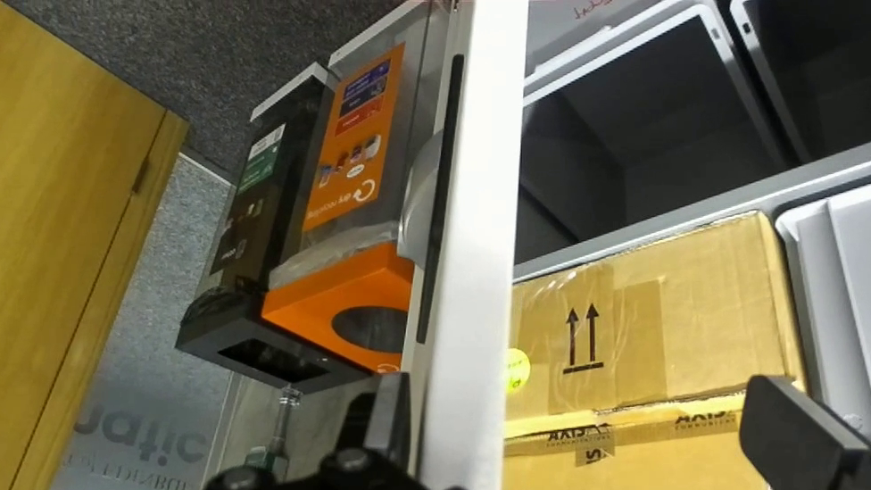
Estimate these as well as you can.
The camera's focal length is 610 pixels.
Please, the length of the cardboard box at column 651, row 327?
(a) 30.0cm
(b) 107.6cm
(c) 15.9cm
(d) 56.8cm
(a)
